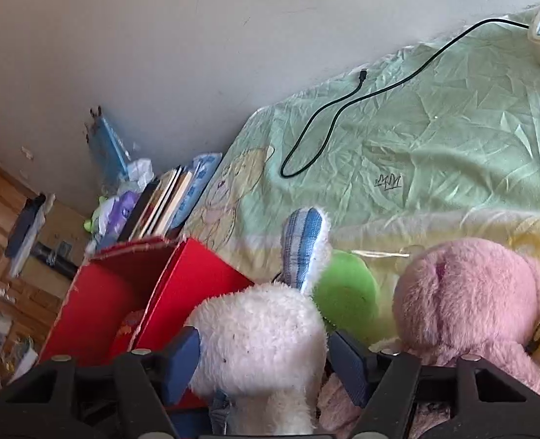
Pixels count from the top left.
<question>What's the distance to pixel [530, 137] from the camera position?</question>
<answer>About 23.5 centimeters.</answer>
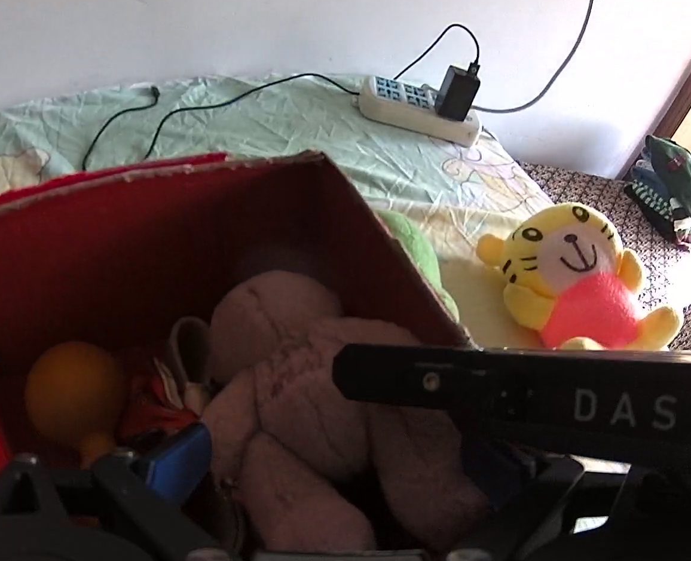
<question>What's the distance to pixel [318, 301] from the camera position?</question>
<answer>About 19.6 centimeters.</answer>
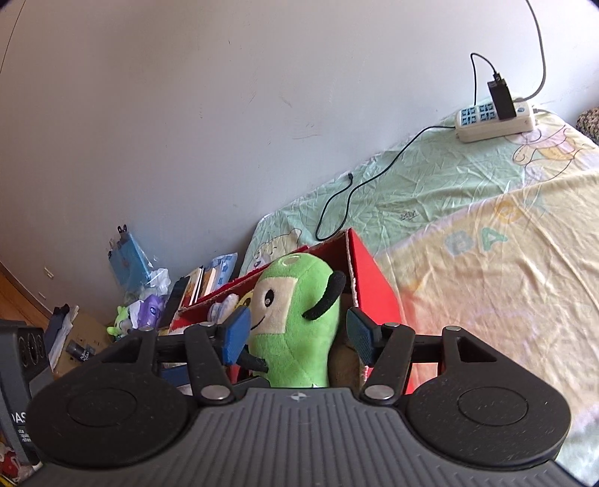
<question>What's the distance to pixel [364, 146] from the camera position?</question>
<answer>About 60.7 centimeters.</answer>
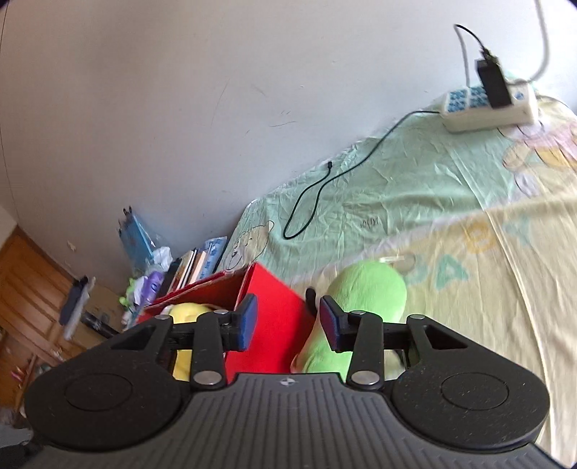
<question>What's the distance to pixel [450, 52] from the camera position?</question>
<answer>About 34.3 centimeters.</answer>
